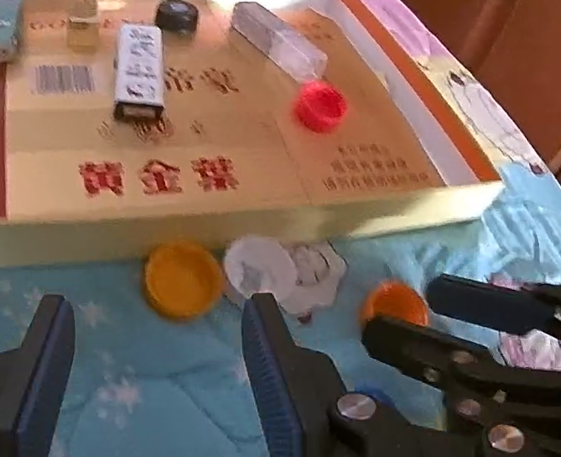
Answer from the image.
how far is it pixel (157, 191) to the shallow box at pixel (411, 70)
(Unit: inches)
8.0 inches
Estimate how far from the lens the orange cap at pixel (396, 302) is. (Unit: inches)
9.1 inches
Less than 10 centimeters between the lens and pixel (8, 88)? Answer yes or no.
no
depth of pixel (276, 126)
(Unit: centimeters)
28.5 centimeters
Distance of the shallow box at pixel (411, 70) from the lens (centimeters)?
33.7 centimeters
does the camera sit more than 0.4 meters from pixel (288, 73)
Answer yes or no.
no
